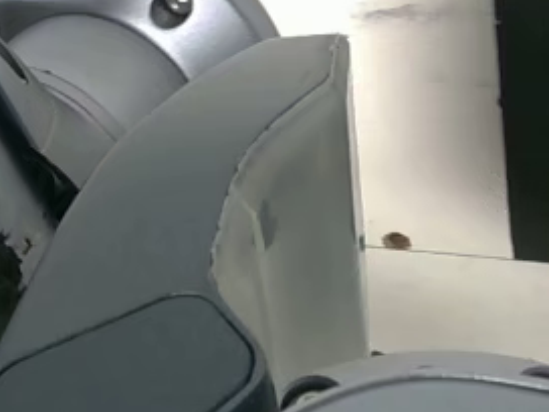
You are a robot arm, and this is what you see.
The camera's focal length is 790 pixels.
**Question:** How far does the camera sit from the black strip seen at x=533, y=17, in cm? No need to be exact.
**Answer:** Looks like 20 centimeters.

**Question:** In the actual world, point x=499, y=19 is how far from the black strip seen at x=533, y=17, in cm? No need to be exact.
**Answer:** Close to 1 centimeter.

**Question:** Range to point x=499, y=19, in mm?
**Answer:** It's about 208 millimeters away.

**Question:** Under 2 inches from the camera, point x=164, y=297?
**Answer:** No.

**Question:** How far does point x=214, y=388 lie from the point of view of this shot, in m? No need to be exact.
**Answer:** It's roughly 0.07 meters from the lens.

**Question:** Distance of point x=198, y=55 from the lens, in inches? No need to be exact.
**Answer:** 9 inches, roughly.

